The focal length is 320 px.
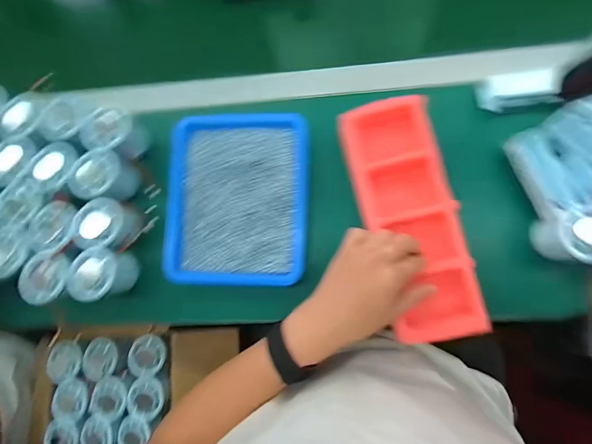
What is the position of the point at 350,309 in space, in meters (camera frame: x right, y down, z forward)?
(0.055, 0.087, 0.322)

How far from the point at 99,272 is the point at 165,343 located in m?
0.182

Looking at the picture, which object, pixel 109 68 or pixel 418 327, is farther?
pixel 109 68

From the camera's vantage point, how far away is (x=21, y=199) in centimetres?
41.3

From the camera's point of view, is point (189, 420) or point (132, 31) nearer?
point (189, 420)

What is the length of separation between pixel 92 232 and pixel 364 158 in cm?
33.7

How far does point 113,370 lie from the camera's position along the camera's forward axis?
49.8 cm

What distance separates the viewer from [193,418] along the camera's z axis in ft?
1.133

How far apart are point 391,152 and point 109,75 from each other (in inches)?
42.56

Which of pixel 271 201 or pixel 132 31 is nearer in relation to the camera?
pixel 271 201

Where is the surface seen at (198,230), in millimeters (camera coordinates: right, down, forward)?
(-127, 11, 423)

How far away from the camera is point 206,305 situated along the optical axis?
507mm

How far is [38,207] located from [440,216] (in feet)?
1.610

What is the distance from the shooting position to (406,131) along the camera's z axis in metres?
0.375

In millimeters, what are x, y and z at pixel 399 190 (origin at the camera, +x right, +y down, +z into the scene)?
(119, -36, 371)

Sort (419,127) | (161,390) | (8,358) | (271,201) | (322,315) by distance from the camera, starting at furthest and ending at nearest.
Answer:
1. (8,358)
2. (161,390)
3. (271,201)
4. (419,127)
5. (322,315)

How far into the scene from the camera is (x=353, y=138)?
0.387 meters

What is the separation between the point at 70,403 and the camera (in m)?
0.499

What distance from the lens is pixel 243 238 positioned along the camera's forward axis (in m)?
0.413

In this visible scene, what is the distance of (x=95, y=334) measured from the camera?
51.3 centimetres

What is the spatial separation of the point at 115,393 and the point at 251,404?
0.940 ft

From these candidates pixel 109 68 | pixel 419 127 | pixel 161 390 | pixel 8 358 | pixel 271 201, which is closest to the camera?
pixel 419 127

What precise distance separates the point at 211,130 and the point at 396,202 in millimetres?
267
